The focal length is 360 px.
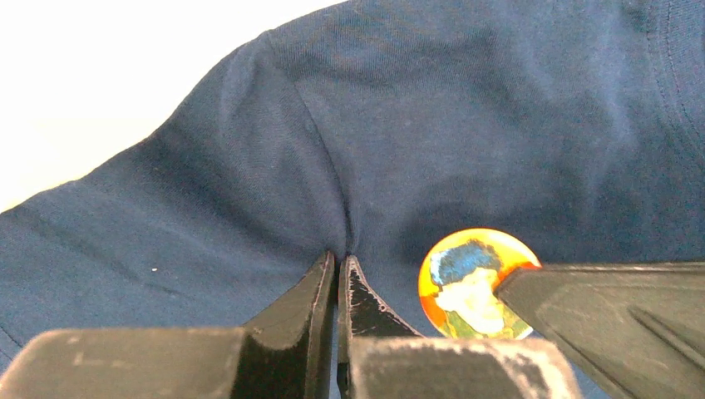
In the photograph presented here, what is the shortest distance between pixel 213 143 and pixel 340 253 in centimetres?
6.0

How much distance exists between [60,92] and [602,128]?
191 millimetres

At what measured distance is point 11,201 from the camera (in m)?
0.129

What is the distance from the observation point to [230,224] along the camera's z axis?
0.132 meters

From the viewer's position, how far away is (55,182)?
0.129 metres

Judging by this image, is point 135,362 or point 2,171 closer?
point 135,362

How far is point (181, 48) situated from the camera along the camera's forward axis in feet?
0.395

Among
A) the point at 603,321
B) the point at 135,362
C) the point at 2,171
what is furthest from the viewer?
the point at 2,171

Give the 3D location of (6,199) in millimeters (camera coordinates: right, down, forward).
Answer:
(-127, -1, 129)

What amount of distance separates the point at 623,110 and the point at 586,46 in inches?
1.14

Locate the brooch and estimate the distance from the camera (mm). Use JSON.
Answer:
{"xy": [465, 279], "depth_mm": 124}

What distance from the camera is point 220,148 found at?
121 mm

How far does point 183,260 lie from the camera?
13.3cm

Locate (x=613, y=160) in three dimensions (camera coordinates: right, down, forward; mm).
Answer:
(98, -16, 136)

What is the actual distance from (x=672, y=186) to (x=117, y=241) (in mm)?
216

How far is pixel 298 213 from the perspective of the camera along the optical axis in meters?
0.131

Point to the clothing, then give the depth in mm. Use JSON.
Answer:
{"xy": [415, 125], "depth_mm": 126}

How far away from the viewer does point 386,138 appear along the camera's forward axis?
12.7cm

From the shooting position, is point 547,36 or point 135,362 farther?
point 547,36
